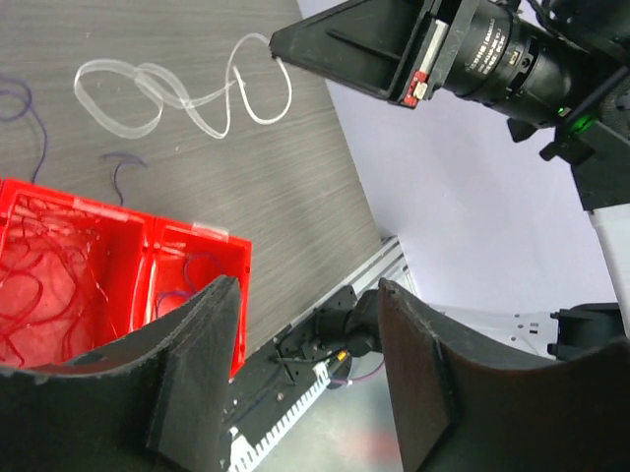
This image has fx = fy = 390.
| the spot at pixel (158, 188) depth | 46.5 cm |
| the spot at pixel (470, 90) compared to the spot at pixel (16, 323), nearer | the spot at pixel (470, 90) |
| the spot at pixel (16, 323)–the spot at pixel (474, 379) distance | 41.0 cm |
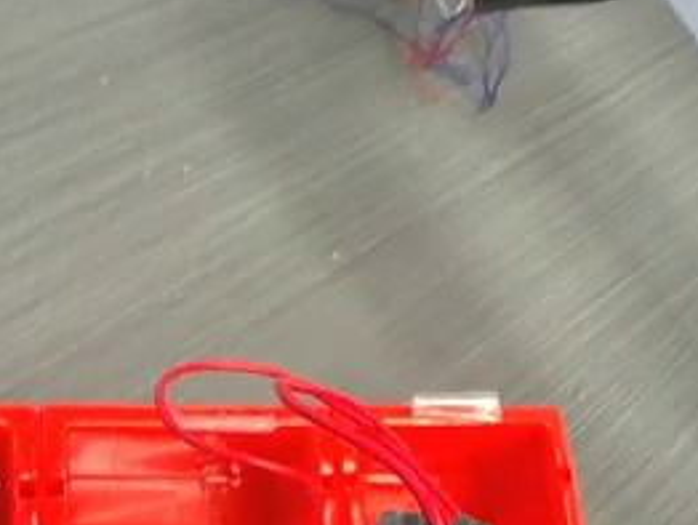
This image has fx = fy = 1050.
| the spot at pixel (667, 451) depth | 61.3 cm |
| the spot at pixel (9, 491) compared to the spot at pixel (89, 214), nearer | the spot at pixel (9, 491) |
| the spot at pixel (470, 97)–the spot at pixel (667, 451) distance | 25.6 cm |
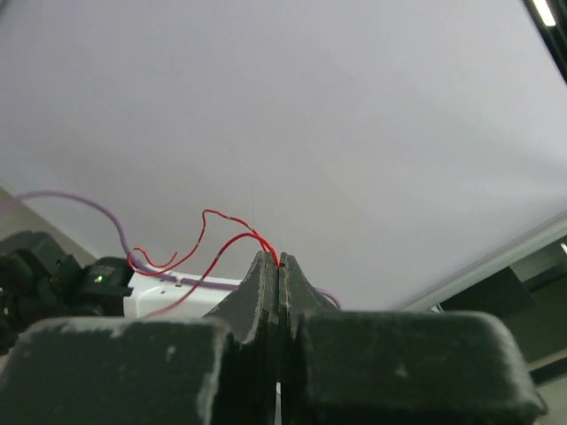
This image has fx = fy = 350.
| the spot at pixel (361, 144) depth | 67.9 cm |
| the spot at pixel (453, 230) compared to the spot at pixel (4, 300), nearer | the spot at pixel (4, 300) |
| the spot at pixel (323, 92)–the spot at pixel (361, 144) distance | 12.6 cm |
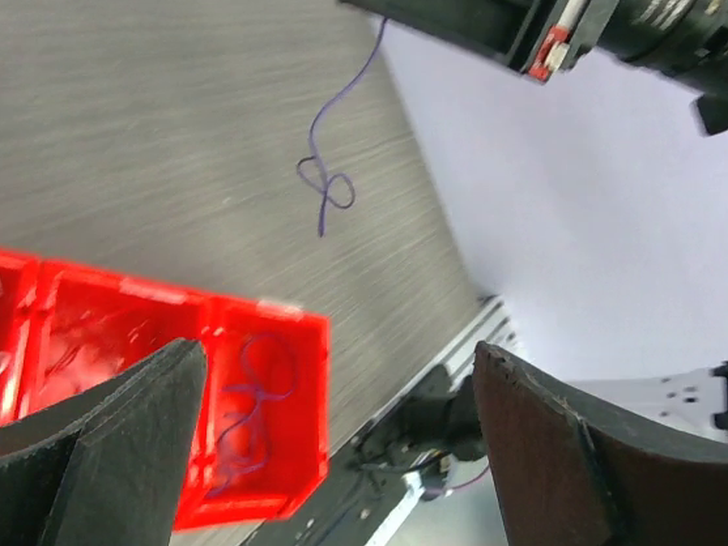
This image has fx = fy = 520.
| the spot at pixel (522, 22) depth | 21.1 cm |
| the spot at pixel (196, 5) compared to the spot at pixel (114, 229), nearer | the spot at pixel (114, 229) |
| the spot at pixel (455, 92)–the spot at pixel (149, 429) distance | 75.6 cm |
